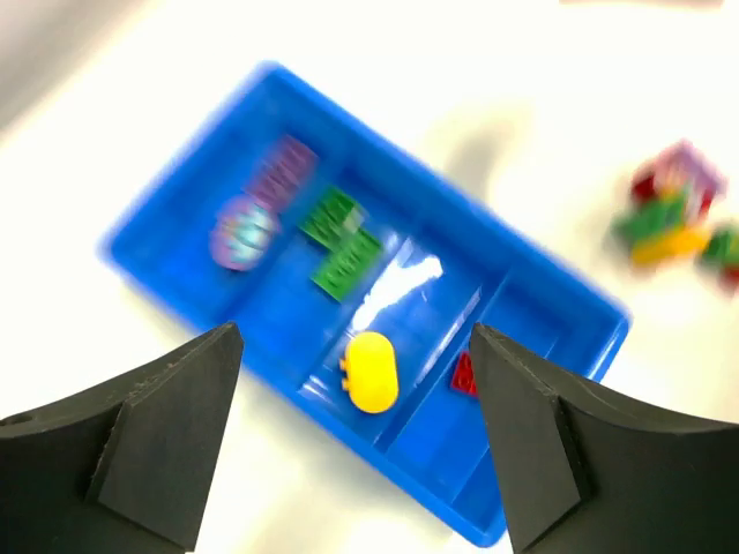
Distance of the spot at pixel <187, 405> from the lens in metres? Roughly 0.107 m
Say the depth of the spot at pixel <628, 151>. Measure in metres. Roughly 0.459 m
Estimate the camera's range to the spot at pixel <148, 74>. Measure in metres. Roughly 0.447 m
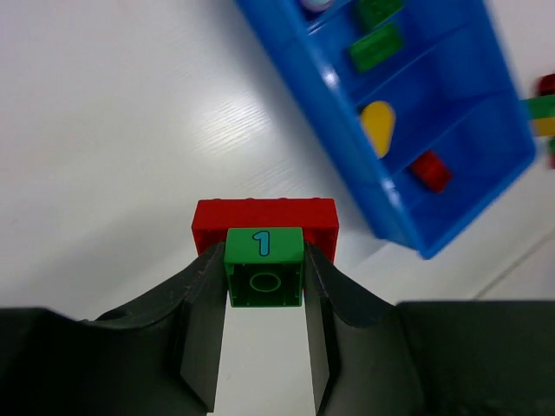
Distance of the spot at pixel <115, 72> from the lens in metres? Roughly 0.304 m
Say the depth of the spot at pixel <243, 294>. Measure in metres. Roughly 0.147 m
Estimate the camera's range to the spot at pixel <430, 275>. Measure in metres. Roughly 0.459 m
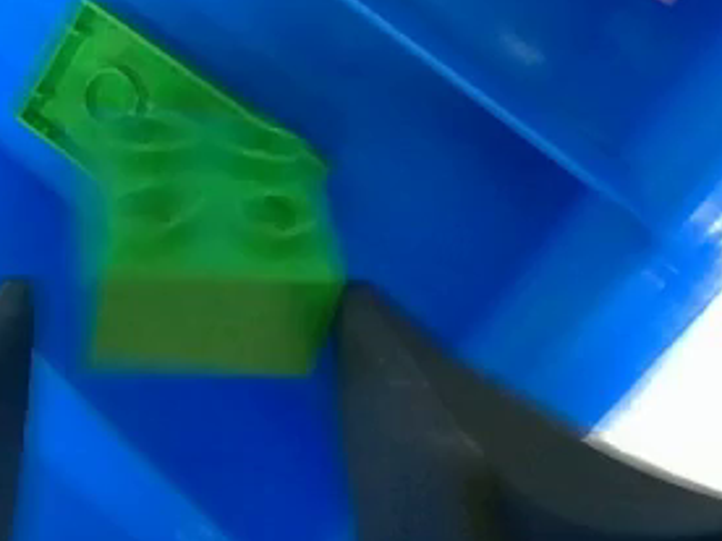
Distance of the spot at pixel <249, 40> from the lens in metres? Roughly 0.212 m
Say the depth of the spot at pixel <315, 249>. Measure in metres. Roughly 0.137 m
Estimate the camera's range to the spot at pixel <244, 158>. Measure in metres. Roughly 0.146 m
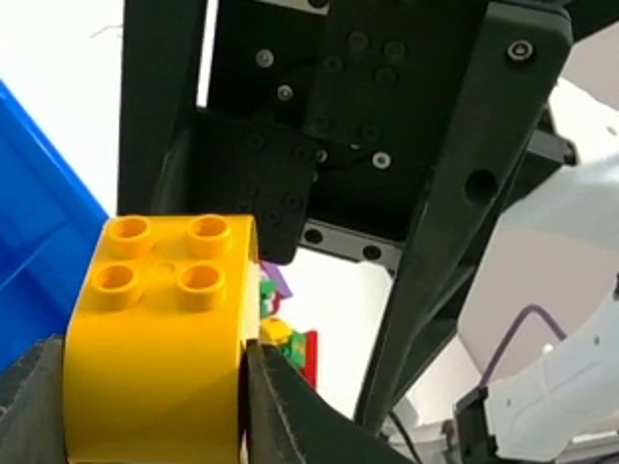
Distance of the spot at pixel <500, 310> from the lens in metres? Roughly 1.017 m
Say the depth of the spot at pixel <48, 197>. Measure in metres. Roughly 0.468 m
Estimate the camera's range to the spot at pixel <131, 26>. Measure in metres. Roughly 0.207 m
